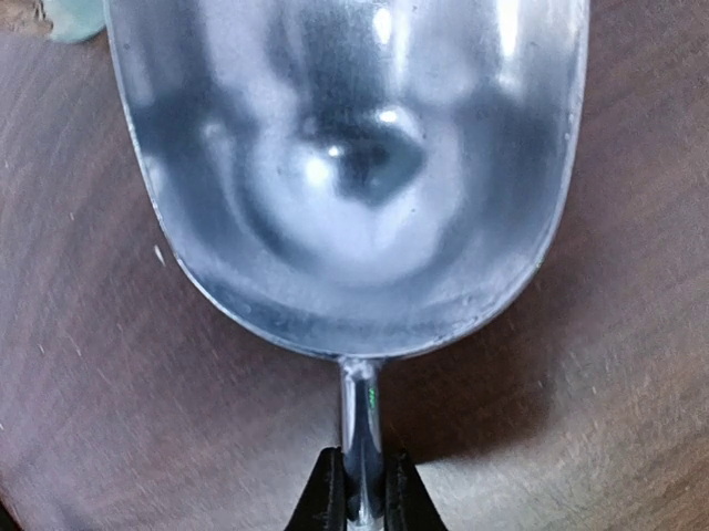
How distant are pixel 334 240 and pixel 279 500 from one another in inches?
3.73

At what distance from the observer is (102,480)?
0.141 m

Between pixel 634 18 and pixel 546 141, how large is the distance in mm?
46

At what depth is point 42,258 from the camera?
0.121 meters

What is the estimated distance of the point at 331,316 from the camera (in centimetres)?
7.4

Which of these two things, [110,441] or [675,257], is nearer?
[675,257]

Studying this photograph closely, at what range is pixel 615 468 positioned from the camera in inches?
3.14

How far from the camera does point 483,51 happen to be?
0.062 meters

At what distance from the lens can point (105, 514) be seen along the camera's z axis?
15.2 centimetres

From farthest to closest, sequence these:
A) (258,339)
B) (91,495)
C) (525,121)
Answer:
(91,495), (258,339), (525,121)

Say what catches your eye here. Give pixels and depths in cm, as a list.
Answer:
- scoop (355,166): 7.3 cm

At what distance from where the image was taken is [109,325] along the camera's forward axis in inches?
4.48

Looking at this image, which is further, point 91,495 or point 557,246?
point 91,495

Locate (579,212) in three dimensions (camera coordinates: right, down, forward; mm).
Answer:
(49, -11, 73)

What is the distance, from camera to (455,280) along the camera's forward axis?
7.2 cm

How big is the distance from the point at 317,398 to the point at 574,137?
90 mm

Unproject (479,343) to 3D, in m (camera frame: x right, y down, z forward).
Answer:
(0.028, 0.019, 0.084)

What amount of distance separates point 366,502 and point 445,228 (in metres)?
0.060
